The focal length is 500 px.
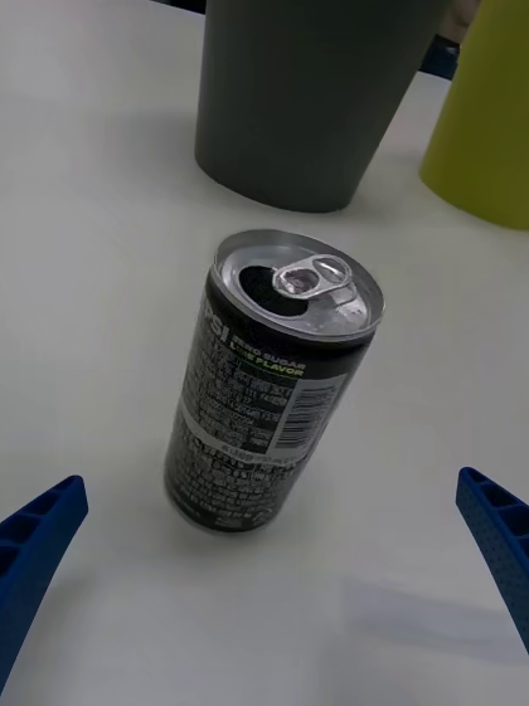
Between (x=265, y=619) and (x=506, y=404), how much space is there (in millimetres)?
209

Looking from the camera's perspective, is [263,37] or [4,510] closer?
[4,510]

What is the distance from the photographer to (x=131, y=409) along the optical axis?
0.230 m

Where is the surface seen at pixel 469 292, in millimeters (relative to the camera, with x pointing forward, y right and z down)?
(403, 169, -50)

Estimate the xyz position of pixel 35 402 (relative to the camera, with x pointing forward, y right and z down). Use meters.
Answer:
(0.220, -0.101, 0.022)

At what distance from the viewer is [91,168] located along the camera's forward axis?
38.8cm

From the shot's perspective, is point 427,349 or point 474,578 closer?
point 474,578

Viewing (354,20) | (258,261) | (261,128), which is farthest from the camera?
(261,128)

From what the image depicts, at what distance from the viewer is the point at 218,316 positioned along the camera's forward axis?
136mm

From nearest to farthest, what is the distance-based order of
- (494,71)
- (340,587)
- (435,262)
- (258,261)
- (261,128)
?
(258,261) < (340,587) < (261,128) < (435,262) < (494,71)

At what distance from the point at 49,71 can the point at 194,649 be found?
56.8 centimetres

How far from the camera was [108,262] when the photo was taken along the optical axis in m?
0.307

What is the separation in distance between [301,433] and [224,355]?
0.039m

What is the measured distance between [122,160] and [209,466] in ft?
1.076

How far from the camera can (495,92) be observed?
0.471 m

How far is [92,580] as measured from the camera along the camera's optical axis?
0.569ft

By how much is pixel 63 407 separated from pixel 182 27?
0.838 metres

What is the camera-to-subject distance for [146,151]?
0.436m

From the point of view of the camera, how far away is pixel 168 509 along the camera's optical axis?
0.655ft

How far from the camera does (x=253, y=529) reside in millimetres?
200

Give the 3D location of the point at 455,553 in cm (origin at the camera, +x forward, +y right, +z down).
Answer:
(21.8, 8.5, 8.9)

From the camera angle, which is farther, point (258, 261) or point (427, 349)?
point (427, 349)

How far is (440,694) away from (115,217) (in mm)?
322
